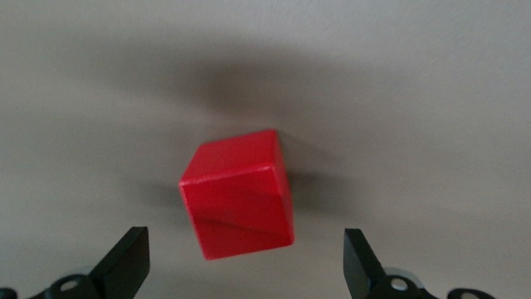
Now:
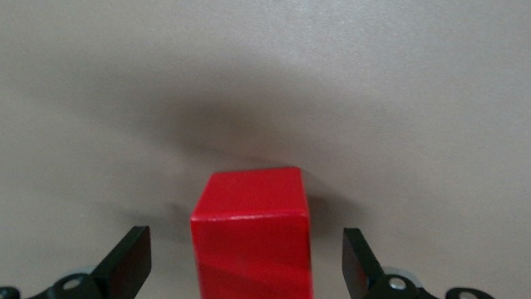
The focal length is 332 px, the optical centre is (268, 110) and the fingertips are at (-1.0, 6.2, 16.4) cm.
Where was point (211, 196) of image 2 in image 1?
[198, 163]
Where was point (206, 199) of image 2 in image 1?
[193, 165]
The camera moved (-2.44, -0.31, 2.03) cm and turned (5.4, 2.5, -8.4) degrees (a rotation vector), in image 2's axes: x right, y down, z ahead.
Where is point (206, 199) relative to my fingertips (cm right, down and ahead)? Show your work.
Match in image 1: (193, 165)
Lens distortion: small
Without the rotation = (193, 165) rotated by (-5.4, -2.5, 8.4) degrees = (166, 185)
Parallax in x = 166 - 206 = -40 px
Pixels from centre = 166 - 268 = -102 px
Depth = (focal length * move right - pixels from centre * move ahead) / parallax = (332 * (-2.44) - (-102) * 2.03) / (-40) = (-810.08 - (-207.06)) / (-40) = -603.02 / (-40) = 15.1 cm
Right of the camera = (x - centre x) * depth / focal length = (206 - 268) * 15.1 / 332 = -2.8 cm
Down from the camera = (y - centre y) * depth / focal length = (199 - 110) * 15.1 / 332 = 4.0 cm
Offset = (right, down, depth) - fingertips = (-2.8, 4.0, 15.1) - (-1.0, 6.2, 16.4) = (-1.8, -2.2, -1.3) cm
Between the fingers? no
